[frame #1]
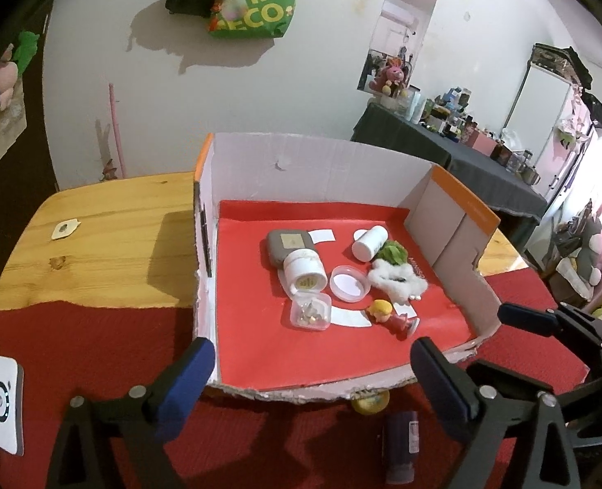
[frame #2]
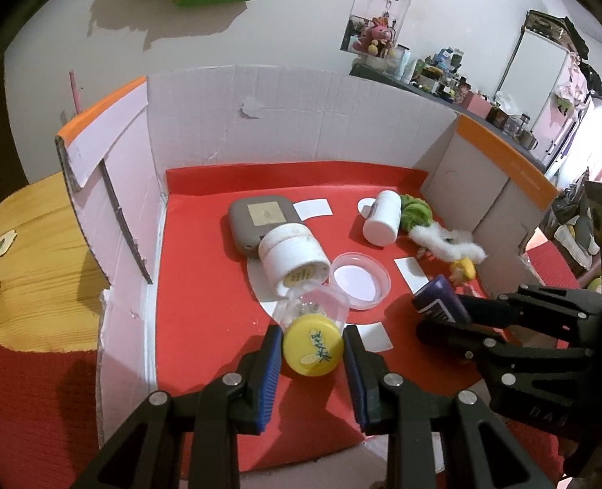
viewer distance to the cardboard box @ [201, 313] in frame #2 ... 5.2 inches
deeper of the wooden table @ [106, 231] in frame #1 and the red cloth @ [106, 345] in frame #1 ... the wooden table
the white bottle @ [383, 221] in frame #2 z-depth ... 7.0 inches
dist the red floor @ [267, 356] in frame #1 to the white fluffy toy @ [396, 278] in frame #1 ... 6.2 inches
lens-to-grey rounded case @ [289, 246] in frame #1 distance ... 9.7 inches
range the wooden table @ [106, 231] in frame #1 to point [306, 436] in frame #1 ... 12.6 inches
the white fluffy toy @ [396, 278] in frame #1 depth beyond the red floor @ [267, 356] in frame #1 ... 3.1 inches
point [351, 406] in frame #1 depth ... 6.3 inches
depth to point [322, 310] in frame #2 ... 5.0 inches
